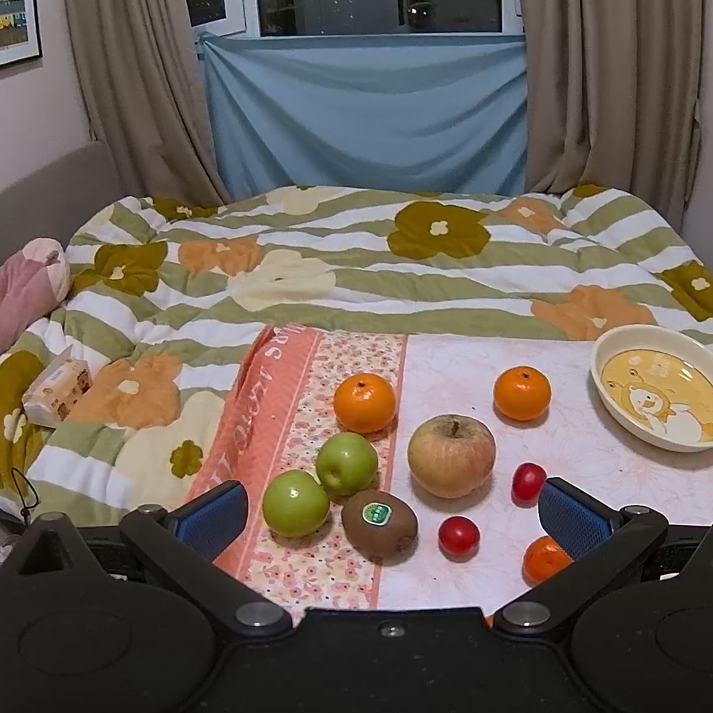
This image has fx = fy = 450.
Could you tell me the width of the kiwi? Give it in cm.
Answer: around 6.0 centimeters
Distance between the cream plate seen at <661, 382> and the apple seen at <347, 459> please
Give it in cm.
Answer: around 37.4 centimeters
